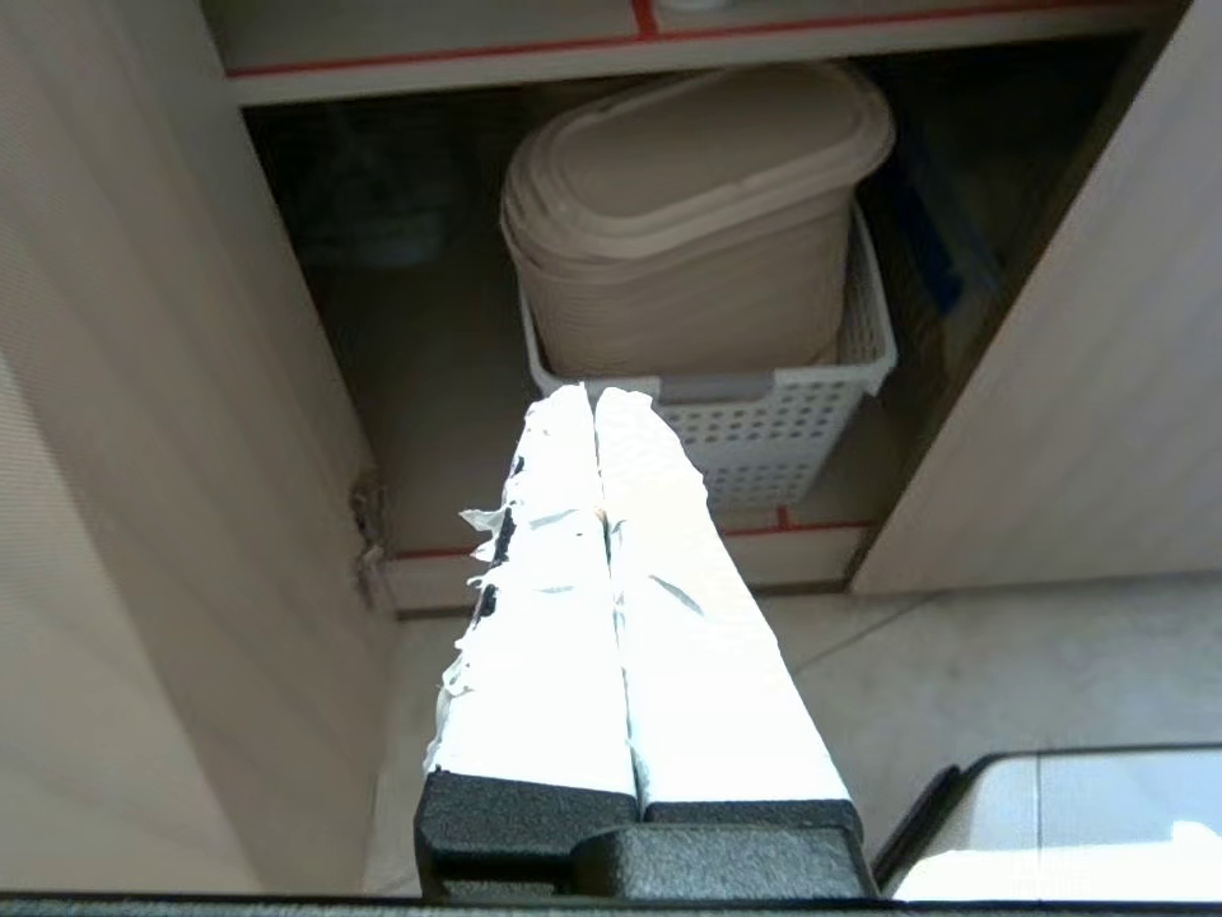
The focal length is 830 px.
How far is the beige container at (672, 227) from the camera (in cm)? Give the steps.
Physical size ~ 22.2 cm
Edge pixels: (508, 242), (849, 211)
Size in pixels = sqrt((849 - 508)**2 + (242 - 211)**2) = 342 px
Depth = focal length * physical size / size in pixels = 830 * 22.2 / 342 = 53.9 cm
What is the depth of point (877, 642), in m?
0.75
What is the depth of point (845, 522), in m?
0.68
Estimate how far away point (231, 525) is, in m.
0.41
